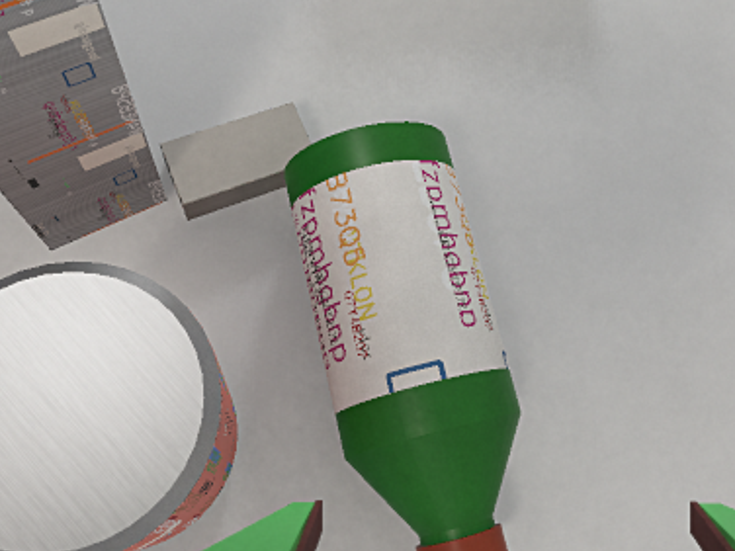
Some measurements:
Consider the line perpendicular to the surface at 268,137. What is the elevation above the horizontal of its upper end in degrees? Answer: 90
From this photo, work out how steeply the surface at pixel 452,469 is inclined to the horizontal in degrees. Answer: 32
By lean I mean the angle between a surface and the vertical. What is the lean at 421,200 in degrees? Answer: 72
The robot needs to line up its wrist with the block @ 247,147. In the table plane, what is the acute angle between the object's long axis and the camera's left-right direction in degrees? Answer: 23
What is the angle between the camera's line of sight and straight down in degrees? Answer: 16
